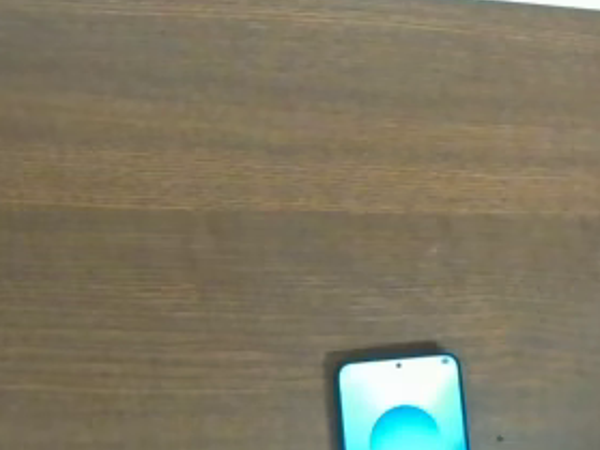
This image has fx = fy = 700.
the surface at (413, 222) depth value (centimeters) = 43.4
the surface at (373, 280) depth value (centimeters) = 42.1
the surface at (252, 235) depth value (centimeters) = 41.3
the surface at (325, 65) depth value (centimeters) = 44.4
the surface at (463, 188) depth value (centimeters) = 44.5
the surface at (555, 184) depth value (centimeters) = 45.9
